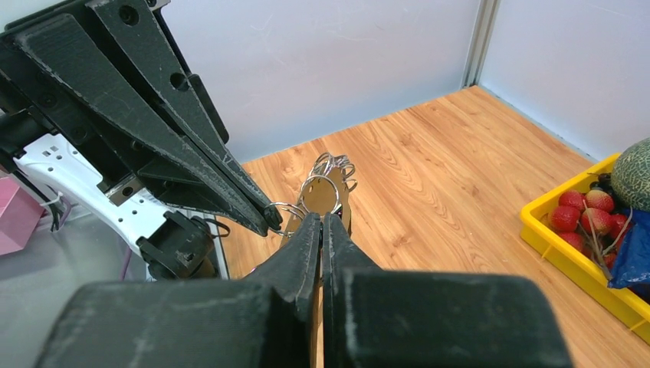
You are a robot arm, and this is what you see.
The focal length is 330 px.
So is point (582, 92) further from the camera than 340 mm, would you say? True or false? true
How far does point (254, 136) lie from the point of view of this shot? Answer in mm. Point (254, 136) sits about 757 mm away.
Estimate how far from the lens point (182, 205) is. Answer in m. About 0.186 m.
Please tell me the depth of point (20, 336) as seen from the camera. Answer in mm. Its depth is about 499 mm.
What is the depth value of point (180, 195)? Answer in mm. Close to 186 mm.
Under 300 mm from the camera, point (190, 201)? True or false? true
